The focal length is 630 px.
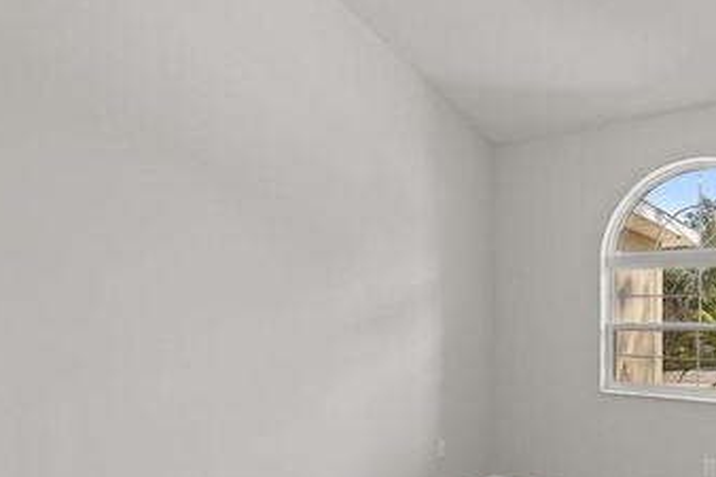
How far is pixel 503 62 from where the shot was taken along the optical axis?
11.8 ft

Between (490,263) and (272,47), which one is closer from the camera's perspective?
(272,47)

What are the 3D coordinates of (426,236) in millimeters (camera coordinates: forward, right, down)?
(3947, 443, -8)

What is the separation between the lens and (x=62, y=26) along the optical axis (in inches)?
103

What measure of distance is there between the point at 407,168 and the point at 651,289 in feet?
5.58

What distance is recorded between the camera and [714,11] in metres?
2.75

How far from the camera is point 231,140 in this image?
3.06 meters

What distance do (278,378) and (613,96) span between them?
2.43 m

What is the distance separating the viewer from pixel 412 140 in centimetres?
392

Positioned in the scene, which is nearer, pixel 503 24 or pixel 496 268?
pixel 503 24

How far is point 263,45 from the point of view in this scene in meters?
3.21

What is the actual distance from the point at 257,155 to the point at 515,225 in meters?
1.96

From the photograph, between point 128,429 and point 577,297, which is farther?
point 577,297

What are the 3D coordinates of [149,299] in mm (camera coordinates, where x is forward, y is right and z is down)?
(2723, -813, 261)

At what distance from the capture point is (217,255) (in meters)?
2.95

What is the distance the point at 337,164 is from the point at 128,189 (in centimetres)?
112

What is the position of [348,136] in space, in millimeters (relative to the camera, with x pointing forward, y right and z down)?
(3558, -26, -536)

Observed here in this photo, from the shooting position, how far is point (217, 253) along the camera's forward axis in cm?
295

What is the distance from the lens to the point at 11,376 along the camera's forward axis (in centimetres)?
236

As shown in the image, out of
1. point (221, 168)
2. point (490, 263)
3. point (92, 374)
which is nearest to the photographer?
point (92, 374)

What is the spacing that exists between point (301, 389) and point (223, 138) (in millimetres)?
1228

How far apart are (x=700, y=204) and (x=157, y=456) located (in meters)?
3.15

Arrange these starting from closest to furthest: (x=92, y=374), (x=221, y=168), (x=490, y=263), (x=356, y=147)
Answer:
(x=92, y=374) → (x=221, y=168) → (x=356, y=147) → (x=490, y=263)
